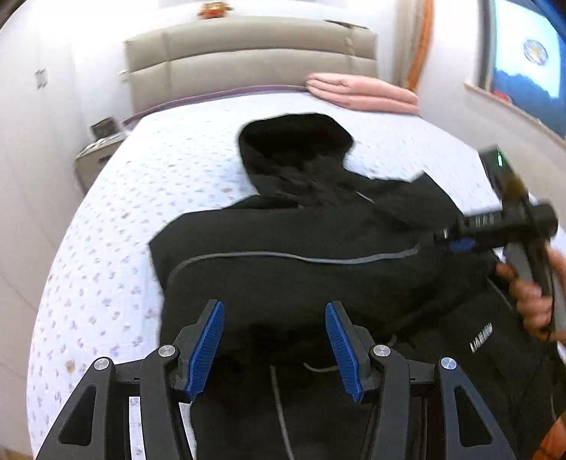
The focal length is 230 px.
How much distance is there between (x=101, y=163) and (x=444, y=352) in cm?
184.8

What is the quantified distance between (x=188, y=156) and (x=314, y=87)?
110.8 centimetres

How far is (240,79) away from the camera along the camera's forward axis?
4.208ft

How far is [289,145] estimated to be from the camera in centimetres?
49.4

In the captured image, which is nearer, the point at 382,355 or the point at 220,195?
the point at 382,355

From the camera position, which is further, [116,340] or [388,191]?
[388,191]

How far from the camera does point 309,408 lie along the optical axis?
0.164 m

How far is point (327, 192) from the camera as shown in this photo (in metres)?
0.406

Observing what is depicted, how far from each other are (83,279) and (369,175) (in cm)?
63.1

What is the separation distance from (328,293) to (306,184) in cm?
24.4

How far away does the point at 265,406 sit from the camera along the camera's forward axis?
166 mm

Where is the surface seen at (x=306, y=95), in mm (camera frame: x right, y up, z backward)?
(161, 889, -1361)

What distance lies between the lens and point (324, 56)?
4.420 ft

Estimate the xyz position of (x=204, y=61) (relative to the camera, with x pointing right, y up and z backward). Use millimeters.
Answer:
(-488, 1085, -1153)

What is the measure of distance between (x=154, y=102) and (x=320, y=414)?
5.475 feet

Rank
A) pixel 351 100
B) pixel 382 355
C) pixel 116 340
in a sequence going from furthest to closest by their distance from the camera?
pixel 351 100 → pixel 116 340 → pixel 382 355

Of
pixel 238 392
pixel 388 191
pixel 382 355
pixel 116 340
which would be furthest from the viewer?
pixel 388 191

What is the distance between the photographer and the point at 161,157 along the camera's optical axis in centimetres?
61.8

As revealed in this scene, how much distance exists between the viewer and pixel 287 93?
139.0 cm

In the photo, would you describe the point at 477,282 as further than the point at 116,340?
Yes

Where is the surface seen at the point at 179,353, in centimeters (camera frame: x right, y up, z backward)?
(-3.7, -4.4, -7.0)

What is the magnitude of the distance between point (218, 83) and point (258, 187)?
127.7 centimetres

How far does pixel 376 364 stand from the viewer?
0.068 m
